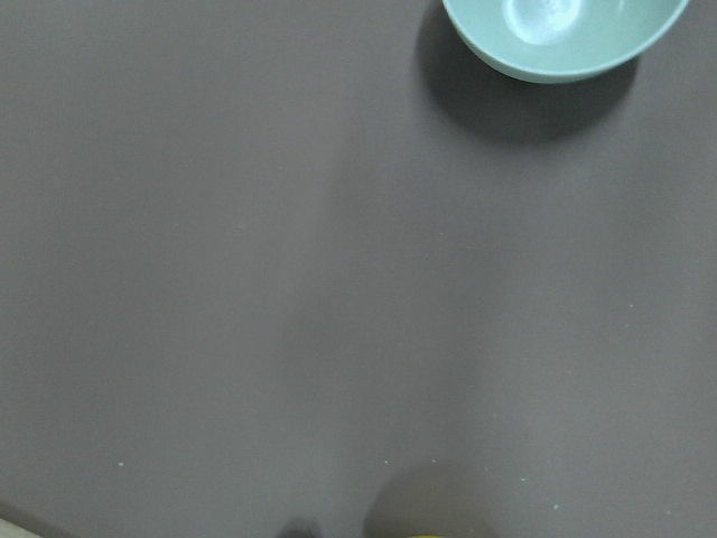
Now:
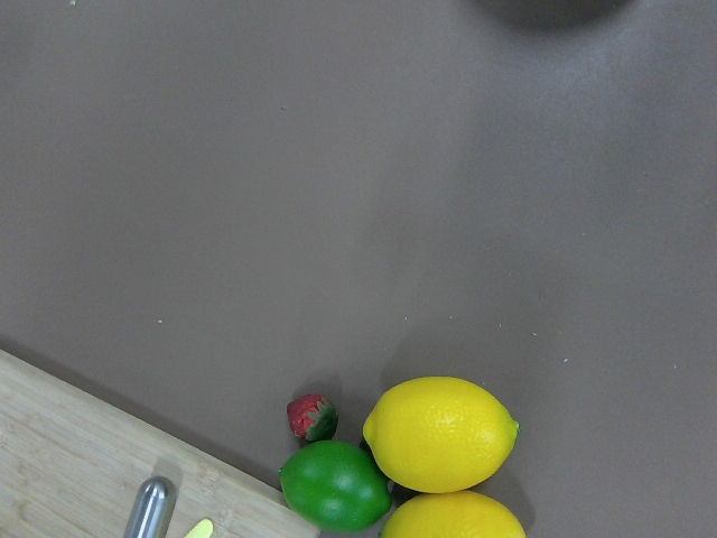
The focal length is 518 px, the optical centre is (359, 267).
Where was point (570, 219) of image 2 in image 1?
[554, 356]
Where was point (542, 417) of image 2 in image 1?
out of view
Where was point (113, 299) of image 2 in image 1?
[69, 440]
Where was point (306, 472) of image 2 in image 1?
out of view
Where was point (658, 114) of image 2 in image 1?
[643, 244]
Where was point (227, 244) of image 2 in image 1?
[189, 381]
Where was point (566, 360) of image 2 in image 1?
[555, 506]
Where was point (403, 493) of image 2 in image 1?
out of view
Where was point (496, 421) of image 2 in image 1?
out of view
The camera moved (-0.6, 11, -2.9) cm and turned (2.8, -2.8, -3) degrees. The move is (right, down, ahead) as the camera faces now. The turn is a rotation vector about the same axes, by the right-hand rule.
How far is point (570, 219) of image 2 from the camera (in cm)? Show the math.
In image 1: (554, 356)
Lens distortion: small
Corrected for the turn = (554, 356) rotated by (-2.8, 2.8, 3) degrees = (580, 395)
Shift in y = 395 - 219 = 176 px
Pixels from centre = 395 - 267 = 128 px
Depth = (focal length * move down - pixels from centre * move ahead) / shift = (518 * 11 - 128 * (-2.9)) / 176 = (5698 - (-371.2)) / 176 = 6069.2 / 176 = 34.5 cm
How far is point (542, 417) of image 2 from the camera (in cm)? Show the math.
In image 1: out of view, so can't triangulate
Estimated depth: about 33.5 cm
